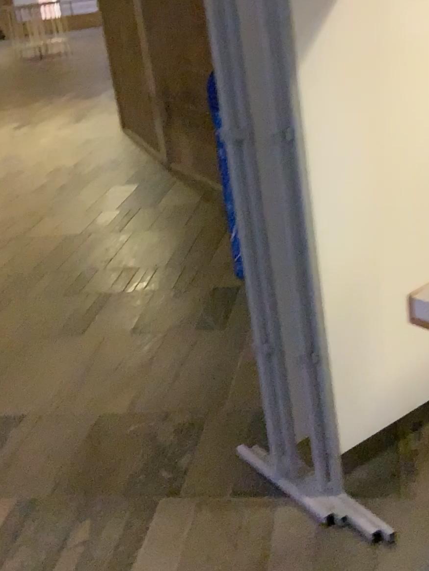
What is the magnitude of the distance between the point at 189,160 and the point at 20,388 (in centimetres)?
225

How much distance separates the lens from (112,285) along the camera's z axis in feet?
12.6

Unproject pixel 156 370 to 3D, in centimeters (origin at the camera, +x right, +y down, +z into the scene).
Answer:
(-22, 32, 301)

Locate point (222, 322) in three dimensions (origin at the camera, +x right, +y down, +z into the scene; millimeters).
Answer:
(35, 154, 3330)

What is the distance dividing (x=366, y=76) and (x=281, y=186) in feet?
1.12

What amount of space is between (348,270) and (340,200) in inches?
7.5

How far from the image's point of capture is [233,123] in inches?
73.5

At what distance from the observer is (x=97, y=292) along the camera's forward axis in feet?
12.4

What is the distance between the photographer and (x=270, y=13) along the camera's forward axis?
1740 mm

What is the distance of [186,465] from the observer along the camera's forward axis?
2.44 metres

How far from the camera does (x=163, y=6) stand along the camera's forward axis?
484 centimetres

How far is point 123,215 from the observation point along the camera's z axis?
469cm

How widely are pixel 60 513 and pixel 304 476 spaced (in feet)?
2.31

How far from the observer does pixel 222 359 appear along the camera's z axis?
3.03m

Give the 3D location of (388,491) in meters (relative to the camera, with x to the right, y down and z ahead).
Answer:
(0.47, 0.56, 2.20)

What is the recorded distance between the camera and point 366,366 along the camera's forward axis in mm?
2149
